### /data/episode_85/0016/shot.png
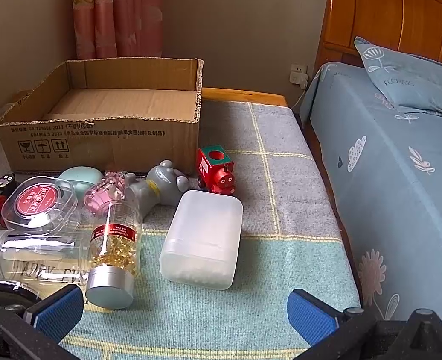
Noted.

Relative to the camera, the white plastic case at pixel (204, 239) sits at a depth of 266mm.
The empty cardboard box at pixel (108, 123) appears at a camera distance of 337mm.
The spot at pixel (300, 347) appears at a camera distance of 236mm.
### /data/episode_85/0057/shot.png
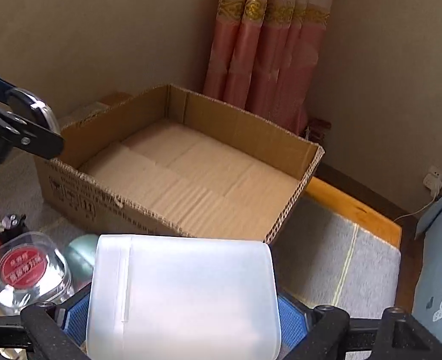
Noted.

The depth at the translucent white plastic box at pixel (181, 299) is 109mm.
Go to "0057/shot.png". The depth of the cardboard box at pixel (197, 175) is 408mm.
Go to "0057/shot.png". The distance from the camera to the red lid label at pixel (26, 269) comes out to 228mm.
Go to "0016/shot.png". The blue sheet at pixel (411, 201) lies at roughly 644mm from the camera.
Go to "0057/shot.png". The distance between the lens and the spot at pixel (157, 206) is 349mm.
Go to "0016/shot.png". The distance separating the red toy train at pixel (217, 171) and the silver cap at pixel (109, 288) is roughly 169mm.
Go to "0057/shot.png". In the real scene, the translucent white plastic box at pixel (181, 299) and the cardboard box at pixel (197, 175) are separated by 303mm, point to point.
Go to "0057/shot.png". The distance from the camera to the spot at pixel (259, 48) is 772mm.
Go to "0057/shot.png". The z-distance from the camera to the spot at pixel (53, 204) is 331mm.
